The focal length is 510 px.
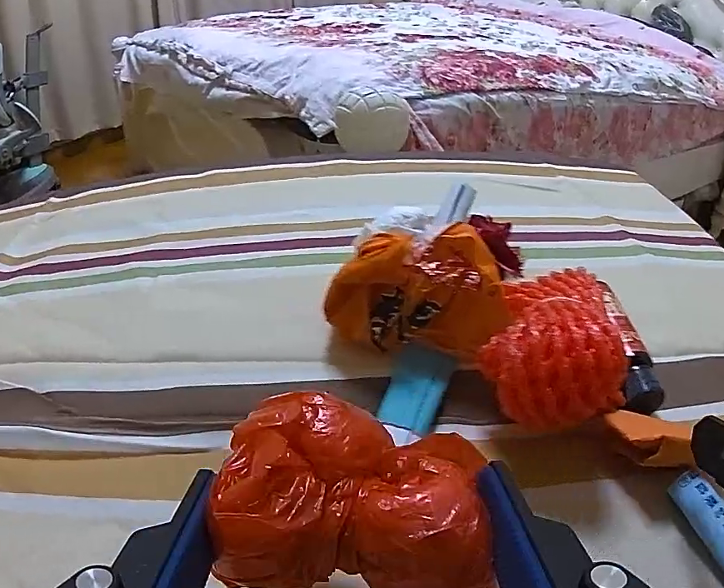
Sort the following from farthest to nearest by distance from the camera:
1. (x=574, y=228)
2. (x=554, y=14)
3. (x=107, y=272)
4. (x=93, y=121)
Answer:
(x=93, y=121), (x=554, y=14), (x=574, y=228), (x=107, y=272)

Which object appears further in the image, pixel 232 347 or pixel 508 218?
pixel 508 218

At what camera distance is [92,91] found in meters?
2.342

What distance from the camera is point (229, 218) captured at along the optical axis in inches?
13.25

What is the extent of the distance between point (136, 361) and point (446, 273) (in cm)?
14.7

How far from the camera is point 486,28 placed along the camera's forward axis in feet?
4.563

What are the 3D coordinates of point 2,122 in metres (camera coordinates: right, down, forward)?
(-1.480, -0.766, 1.667)

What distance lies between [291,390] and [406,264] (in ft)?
0.231

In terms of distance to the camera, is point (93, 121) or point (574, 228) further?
point (93, 121)

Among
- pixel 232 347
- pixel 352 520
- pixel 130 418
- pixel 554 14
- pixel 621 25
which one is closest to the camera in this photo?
pixel 352 520

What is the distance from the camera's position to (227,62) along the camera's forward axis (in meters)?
0.880

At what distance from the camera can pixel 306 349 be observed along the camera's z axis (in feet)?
0.752

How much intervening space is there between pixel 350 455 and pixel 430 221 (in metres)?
0.176

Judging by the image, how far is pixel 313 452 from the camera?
108mm

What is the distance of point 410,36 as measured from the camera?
41.48 inches

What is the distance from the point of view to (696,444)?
0.453 feet

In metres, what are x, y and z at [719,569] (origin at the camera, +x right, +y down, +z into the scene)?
(0.132, 0.095, 0.131)

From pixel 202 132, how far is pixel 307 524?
121.9 centimetres

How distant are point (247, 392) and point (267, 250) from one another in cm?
11.6

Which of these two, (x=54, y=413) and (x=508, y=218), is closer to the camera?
(x=54, y=413)

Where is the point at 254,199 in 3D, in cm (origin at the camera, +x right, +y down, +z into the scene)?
(-7.7, -6.9, 35.9)

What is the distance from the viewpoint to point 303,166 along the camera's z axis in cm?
40.5

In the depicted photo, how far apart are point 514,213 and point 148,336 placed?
24.6 cm
